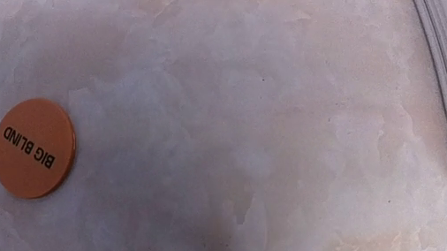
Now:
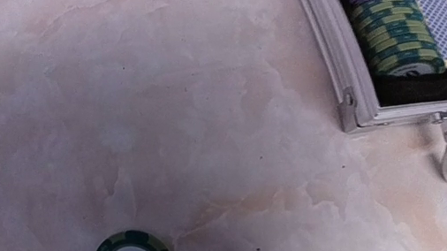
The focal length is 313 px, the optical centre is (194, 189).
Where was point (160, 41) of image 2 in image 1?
[303, 58]
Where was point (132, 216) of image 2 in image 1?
[261, 248]
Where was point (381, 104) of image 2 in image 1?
out of view
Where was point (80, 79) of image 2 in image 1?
[210, 81]
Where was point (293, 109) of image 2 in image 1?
[419, 156]
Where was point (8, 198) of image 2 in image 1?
[102, 209]
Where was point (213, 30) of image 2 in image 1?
[355, 59]
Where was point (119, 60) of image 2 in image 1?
[258, 69]
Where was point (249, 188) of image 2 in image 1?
[375, 230]
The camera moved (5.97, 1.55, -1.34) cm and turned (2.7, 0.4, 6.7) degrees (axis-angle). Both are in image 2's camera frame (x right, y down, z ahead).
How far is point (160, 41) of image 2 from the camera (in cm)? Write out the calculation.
Same point in image 1: (303, 58)
Lens distortion: too large to triangulate
Depth by eye ≈ 14.6 cm
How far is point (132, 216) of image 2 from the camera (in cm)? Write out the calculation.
Same point in image 1: (261, 248)
Lens distortion: small
Without the rotation = (261, 248) rotated by (-2.7, -0.4, -6.7) degrees = (267, 255)
Disparity in x = 267 - 132 = 135 px
Pixels from centre = 267 - 194 = 73 px
Depth = (focal length * move right - pixels from centre * move ahead) / disparity = (313 * 5.97 - 73 * (-1.34)) / 135 = (1868.61 - (-97.82)) / 135 = 1966.43 / 135 = 14.6 cm
